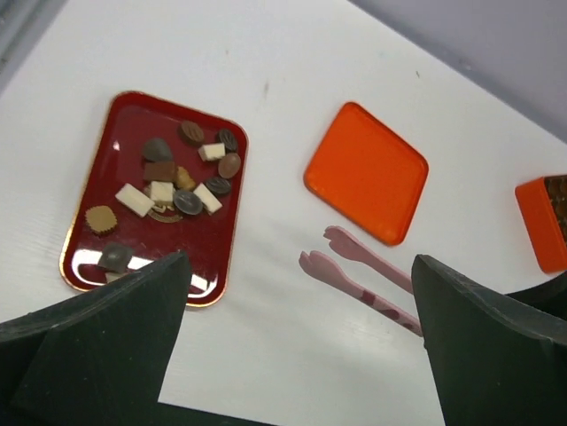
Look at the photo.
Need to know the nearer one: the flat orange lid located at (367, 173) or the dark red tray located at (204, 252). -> the dark red tray
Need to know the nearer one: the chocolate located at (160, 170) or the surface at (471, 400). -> the surface at (471, 400)
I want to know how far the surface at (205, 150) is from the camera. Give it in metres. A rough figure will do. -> around 0.48 metres
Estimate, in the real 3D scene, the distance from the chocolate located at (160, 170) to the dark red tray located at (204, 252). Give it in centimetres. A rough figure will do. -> around 11 centimetres
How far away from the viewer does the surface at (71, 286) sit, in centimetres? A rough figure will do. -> around 39 centimetres
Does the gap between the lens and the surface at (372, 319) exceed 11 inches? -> yes
